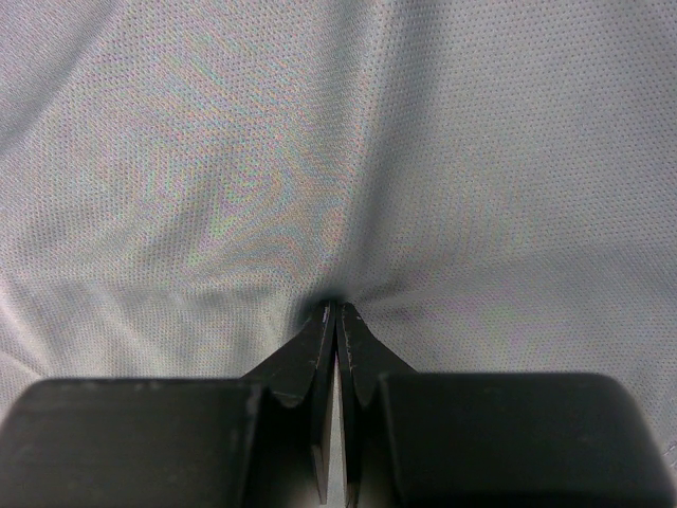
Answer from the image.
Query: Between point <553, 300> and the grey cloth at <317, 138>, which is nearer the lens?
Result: the grey cloth at <317, 138>
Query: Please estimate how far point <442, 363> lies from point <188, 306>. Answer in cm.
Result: roughly 10.1 centimeters
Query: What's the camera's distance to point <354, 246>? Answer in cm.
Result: roughly 13.8 centimeters
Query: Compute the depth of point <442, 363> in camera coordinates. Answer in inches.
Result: roughly 6.4 inches
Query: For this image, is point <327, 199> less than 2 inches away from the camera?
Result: no
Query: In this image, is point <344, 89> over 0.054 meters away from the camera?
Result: yes
